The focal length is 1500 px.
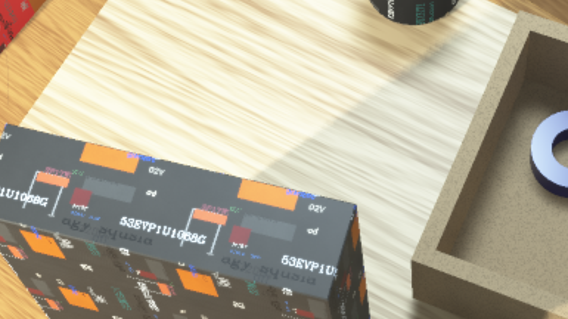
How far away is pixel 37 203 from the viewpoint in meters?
0.813

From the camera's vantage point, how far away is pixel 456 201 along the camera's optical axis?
3.252 feet

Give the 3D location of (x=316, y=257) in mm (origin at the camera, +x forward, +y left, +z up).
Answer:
(784, -17, -52)

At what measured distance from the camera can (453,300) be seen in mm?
1012

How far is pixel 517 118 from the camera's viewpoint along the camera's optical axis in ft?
3.579

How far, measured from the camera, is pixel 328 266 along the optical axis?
0.782 m

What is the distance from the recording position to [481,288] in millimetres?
968

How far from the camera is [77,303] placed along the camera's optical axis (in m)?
0.921

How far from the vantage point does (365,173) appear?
1.087 m

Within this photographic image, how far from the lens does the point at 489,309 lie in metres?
0.997
